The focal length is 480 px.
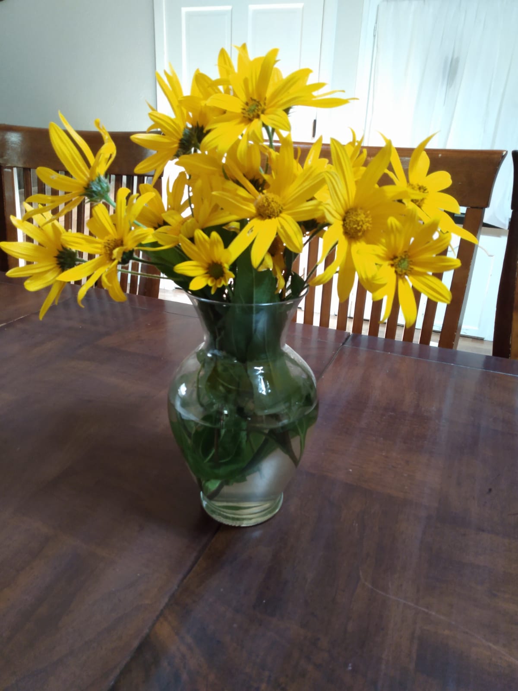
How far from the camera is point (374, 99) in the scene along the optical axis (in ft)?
7.11

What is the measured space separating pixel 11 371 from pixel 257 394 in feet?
1.47

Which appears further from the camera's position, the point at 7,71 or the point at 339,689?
the point at 7,71

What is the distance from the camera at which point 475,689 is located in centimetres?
31

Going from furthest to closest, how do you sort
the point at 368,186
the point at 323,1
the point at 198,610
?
the point at 323,1 > the point at 198,610 > the point at 368,186

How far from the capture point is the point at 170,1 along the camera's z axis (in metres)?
2.32

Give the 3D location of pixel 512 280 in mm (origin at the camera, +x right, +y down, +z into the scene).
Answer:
(467, -119, 884)

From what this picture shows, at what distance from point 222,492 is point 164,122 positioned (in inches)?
11.5

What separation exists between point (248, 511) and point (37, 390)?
354mm

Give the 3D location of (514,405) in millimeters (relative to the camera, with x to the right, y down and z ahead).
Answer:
(330, 78, 621)

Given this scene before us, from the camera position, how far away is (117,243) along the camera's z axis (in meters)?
0.31

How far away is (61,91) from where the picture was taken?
271 centimetres

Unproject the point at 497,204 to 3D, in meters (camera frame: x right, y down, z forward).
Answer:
(1.07, -0.63, 2.15)

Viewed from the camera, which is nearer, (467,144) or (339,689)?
(339,689)

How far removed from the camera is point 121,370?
681mm

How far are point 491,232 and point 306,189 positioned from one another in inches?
88.6

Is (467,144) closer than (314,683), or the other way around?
(314,683)

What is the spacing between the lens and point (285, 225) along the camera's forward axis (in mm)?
286

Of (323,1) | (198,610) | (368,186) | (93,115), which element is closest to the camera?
(368,186)

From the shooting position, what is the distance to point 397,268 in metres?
0.29

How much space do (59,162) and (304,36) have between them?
4.90 feet

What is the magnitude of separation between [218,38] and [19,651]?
2600mm

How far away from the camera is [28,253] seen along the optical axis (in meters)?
0.34
